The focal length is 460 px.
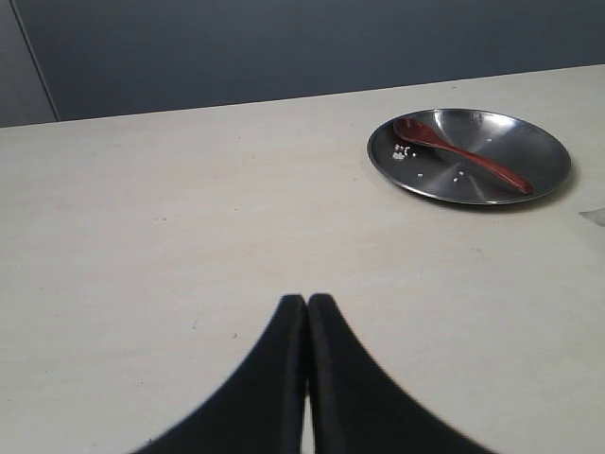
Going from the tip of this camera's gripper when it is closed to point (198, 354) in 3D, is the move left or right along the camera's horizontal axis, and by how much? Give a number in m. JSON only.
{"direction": "left", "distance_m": 0.070}

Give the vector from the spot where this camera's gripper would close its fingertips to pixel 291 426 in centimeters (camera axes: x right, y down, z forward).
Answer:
(-0.3, -0.1, -5.5)

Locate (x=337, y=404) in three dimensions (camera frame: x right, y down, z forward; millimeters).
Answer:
(5, 30, 70)

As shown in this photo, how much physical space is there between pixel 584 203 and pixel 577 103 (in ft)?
0.780

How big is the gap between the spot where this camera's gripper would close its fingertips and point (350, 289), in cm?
23.7

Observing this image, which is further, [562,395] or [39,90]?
[39,90]

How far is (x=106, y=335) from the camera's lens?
328mm

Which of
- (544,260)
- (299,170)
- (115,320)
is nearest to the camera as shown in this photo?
(115,320)

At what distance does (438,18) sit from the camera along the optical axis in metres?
0.794

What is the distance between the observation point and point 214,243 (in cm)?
40.4

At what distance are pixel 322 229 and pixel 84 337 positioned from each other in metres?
0.204

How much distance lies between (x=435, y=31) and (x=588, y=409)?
682mm

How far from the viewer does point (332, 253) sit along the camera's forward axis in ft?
1.270

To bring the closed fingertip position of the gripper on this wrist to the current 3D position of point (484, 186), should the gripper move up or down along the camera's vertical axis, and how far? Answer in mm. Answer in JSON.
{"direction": "up", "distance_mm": 50}

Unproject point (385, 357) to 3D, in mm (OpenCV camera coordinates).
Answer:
(55, 98, 301)

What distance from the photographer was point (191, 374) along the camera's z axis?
299 mm

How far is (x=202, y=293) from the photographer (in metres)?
0.356

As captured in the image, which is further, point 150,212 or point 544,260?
point 150,212

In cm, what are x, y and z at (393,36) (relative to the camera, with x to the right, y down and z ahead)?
(15.9, -29.0, 80.1)

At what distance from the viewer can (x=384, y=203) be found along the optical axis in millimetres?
440

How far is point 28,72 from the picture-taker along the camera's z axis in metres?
0.792

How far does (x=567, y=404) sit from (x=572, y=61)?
2.655 ft

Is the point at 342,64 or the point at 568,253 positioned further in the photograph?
the point at 342,64

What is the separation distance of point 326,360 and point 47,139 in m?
0.606

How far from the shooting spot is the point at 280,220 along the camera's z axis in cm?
42.7

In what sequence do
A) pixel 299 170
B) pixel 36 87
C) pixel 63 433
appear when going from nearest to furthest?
1. pixel 63 433
2. pixel 299 170
3. pixel 36 87

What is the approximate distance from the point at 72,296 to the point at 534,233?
0.377 metres
